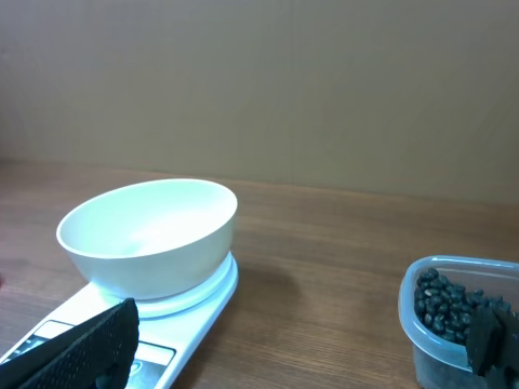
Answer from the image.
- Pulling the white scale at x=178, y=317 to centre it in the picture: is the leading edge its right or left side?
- right
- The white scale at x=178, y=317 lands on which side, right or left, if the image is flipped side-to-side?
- right
